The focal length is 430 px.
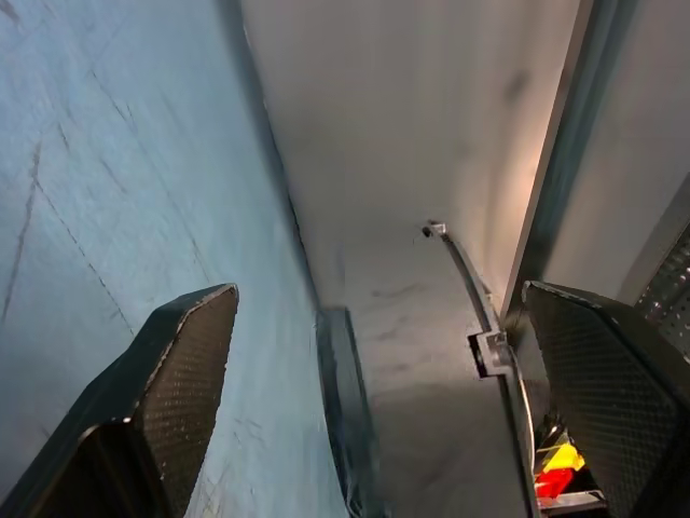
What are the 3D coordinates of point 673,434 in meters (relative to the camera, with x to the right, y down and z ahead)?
(0.047, 0.025, 0.060)

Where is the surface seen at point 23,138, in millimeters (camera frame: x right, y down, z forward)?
(-95, -36, 123)

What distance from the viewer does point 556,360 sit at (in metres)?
0.092

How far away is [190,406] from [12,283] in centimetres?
7.0

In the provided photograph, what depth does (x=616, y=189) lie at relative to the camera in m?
0.799

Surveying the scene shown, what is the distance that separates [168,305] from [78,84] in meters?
0.119

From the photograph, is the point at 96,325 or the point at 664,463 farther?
the point at 96,325

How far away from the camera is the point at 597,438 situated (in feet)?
0.252

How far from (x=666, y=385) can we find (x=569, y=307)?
26mm

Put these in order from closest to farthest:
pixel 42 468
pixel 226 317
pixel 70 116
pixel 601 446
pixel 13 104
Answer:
1. pixel 42 468
2. pixel 601 446
3. pixel 226 317
4. pixel 13 104
5. pixel 70 116

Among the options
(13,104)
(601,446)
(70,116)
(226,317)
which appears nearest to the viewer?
(601,446)

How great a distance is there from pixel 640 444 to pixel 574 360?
2.1cm

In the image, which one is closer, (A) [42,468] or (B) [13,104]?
(A) [42,468]

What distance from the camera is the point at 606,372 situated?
73 millimetres

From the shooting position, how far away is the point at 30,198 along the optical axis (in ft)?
0.397

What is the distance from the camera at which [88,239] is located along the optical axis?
0.467ft

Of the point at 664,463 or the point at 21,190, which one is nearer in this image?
the point at 664,463

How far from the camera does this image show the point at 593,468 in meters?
0.078

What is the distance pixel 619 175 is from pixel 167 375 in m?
0.921

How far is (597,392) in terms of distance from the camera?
0.076 metres

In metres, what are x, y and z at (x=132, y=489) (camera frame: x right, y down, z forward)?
(-0.032, 0.034, 0.062)

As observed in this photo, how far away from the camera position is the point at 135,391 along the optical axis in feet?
0.204
